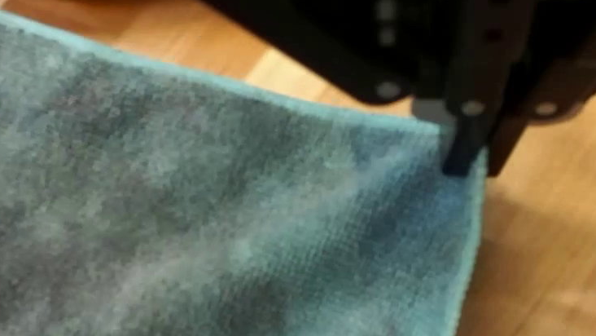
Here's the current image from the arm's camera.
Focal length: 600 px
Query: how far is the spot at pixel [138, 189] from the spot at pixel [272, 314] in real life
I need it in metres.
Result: 0.059 m
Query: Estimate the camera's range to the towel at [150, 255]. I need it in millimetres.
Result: 179 mm
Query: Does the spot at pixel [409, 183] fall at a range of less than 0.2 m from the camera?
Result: yep
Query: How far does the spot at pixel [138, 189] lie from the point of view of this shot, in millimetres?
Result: 189 mm
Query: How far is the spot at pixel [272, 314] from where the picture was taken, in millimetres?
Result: 166 mm
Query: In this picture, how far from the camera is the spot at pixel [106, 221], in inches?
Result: 7.4 in
